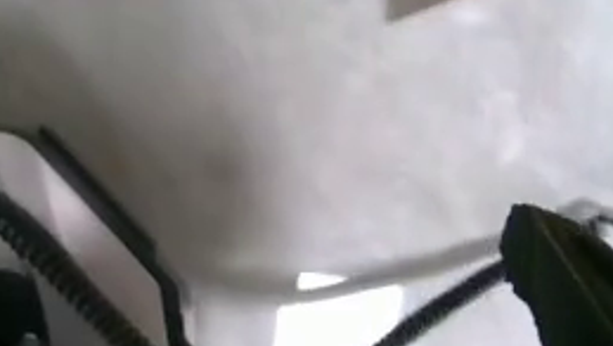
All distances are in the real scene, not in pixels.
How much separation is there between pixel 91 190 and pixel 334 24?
1.071ft

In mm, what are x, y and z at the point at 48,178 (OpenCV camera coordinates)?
(-178, 3, 515)

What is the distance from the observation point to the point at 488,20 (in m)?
0.76

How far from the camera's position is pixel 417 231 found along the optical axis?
0.79 m

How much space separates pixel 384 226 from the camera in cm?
78.8

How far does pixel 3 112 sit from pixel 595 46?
555mm

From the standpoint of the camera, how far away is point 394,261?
2.613 feet

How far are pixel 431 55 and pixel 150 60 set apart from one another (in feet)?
0.87

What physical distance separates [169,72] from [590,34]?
384 mm

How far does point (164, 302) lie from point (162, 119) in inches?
9.96

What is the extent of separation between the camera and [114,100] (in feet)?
2.46

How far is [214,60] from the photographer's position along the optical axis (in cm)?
75.6

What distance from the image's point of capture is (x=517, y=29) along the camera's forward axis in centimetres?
76.2

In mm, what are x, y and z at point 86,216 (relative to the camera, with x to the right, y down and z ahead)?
(-154, 30, 524)

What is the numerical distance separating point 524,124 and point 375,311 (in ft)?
0.75

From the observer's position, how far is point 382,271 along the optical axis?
0.80m

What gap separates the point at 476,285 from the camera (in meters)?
0.76

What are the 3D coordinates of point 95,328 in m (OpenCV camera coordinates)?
(-0.146, 0.108, 0.518)
